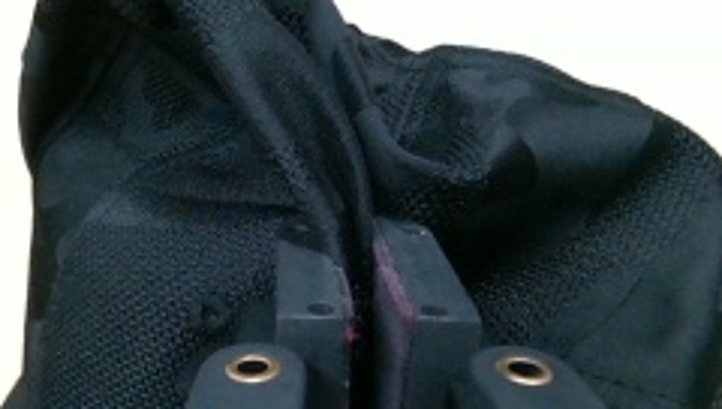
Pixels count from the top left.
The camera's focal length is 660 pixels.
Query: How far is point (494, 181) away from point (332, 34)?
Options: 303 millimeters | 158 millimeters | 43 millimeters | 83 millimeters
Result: 43 millimeters
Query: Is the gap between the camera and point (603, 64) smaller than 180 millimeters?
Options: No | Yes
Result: No
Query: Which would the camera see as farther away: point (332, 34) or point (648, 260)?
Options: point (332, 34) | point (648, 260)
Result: point (332, 34)
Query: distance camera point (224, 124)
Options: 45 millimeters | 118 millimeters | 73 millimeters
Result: 118 millimeters
